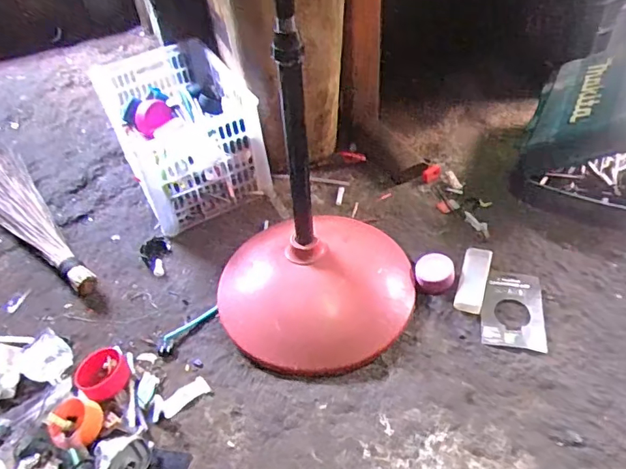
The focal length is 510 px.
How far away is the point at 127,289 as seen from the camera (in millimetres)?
1053

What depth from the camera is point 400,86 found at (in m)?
1.478

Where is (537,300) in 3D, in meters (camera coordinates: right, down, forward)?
(0.448, 0.132, 1.018)

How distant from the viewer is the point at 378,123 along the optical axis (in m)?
1.373

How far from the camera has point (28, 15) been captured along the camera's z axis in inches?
60.16

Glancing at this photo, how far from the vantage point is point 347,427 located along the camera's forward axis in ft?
2.805

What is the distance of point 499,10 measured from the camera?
1.477m

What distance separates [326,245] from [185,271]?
1.034ft

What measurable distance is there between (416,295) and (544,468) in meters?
0.373

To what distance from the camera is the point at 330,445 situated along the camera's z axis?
83.5 cm

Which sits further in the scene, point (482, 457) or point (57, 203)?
point (57, 203)

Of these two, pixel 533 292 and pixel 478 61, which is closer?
pixel 533 292

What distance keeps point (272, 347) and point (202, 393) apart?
14.9 centimetres

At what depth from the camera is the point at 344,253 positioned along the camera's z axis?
40.75 inches

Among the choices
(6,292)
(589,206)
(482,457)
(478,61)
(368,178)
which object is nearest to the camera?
(482,457)

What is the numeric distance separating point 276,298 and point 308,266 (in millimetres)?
90

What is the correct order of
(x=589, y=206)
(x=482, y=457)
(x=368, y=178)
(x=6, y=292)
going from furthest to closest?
(x=368, y=178)
(x=589, y=206)
(x=6, y=292)
(x=482, y=457)

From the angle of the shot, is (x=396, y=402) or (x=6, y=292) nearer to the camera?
(x=396, y=402)

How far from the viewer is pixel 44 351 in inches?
35.80

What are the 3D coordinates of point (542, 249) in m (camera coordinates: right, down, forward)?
(0.495, 0.032, 1.102)

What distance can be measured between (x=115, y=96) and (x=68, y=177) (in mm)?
236

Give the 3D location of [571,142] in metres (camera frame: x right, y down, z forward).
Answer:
(0.561, -0.200, 1.108)

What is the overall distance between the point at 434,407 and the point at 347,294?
260mm
